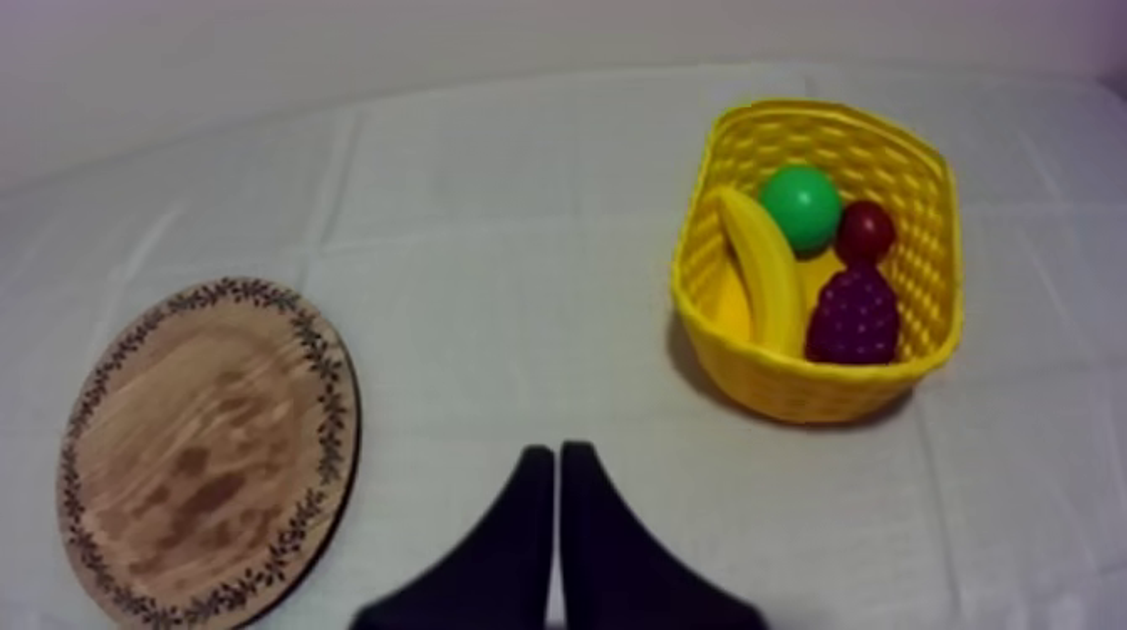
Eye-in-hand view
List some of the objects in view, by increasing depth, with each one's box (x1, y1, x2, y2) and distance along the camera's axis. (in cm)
1. purple grape bunch: [805, 265, 901, 365]; 40.4 cm
2. round wooden board: [57, 278, 359, 628]; 43.3 cm
3. yellow banana: [704, 186, 805, 357]; 43.9 cm
4. green ball: [760, 166, 842, 255]; 44.8 cm
5. yellow woven basket: [671, 101, 963, 424]; 45.3 cm
6. small red ball: [835, 201, 896, 265]; 45.6 cm

